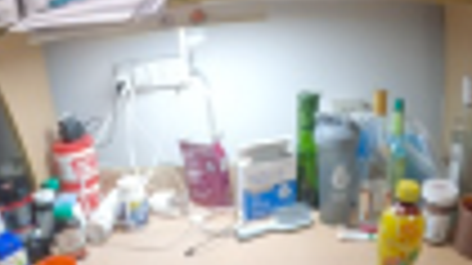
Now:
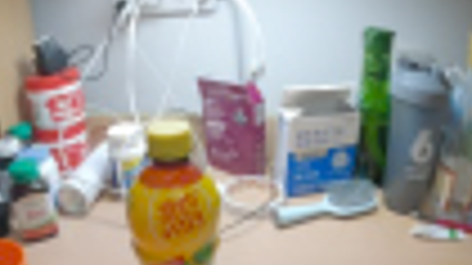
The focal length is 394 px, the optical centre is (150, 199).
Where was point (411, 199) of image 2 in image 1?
[339, 214]
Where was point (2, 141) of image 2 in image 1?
[39, 192]
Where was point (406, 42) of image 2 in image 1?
[340, 93]
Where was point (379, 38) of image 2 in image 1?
[308, 100]
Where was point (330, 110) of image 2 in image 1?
[273, 157]
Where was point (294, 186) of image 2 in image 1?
[252, 212]
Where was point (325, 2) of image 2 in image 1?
[274, 70]
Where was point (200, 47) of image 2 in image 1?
[181, 113]
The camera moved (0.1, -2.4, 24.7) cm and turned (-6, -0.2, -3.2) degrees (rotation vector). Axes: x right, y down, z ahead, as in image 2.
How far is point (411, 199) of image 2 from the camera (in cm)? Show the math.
Match in image 1: (339, 214)
Lens distortion: too large to triangulate
Estimated depth ~ 47.9 cm
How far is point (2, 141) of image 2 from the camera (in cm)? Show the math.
Match in image 1: (39, 192)
Lens distortion: too large to triangulate
Estimated depth ~ 60.2 cm
